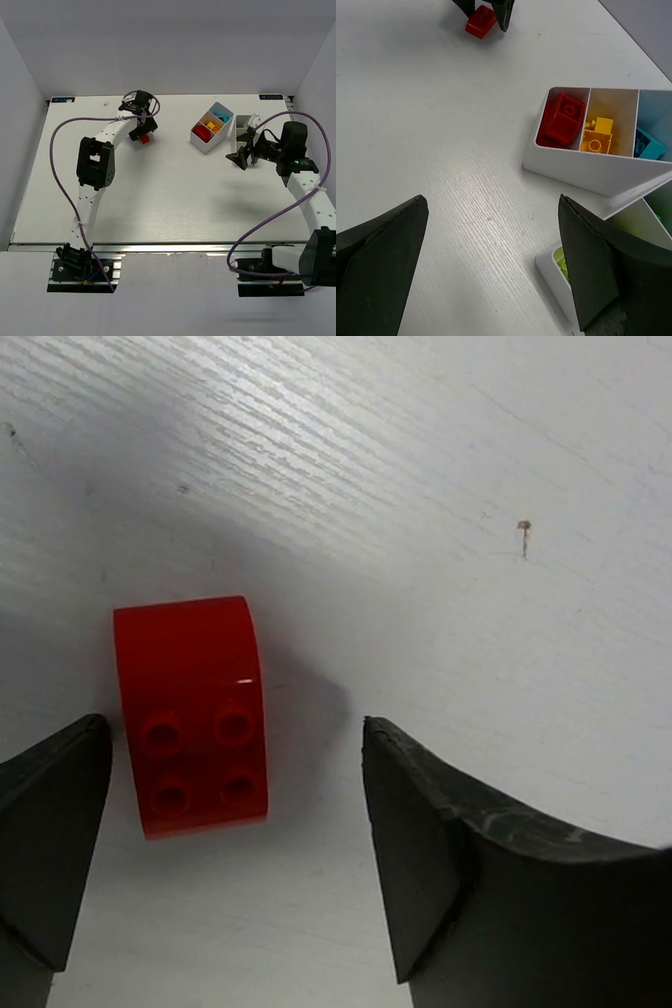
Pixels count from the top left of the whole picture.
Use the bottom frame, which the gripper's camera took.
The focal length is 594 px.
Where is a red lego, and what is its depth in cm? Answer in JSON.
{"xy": [191, 717], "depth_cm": 13.2}
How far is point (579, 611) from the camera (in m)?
0.165
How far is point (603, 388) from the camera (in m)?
0.143
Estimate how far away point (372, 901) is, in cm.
19.2
